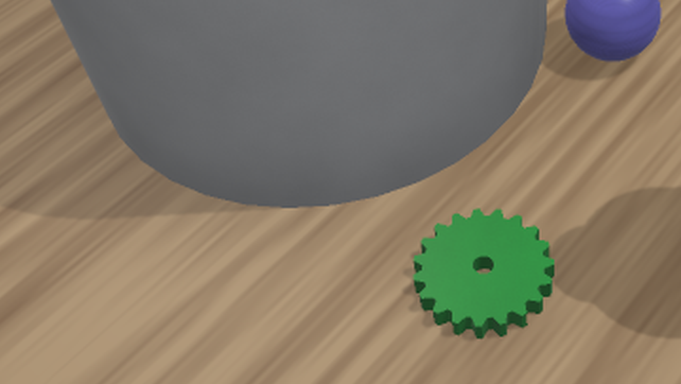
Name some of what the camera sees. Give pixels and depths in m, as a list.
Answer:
- gear (488, 292): 0.375 m

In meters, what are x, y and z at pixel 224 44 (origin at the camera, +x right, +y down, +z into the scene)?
(-0.036, -0.047, 0.352)

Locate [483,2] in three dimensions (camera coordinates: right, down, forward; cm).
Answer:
(4.9, -6.5, 36.9)

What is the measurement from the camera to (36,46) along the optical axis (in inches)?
19.60

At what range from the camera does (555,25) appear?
0.462 m

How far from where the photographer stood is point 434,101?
15.31 inches

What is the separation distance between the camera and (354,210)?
0.416m

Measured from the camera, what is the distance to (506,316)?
368 millimetres

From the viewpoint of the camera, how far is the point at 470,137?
0.418 meters

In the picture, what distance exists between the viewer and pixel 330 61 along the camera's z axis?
0.357 meters

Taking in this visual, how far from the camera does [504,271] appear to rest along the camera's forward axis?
379 millimetres
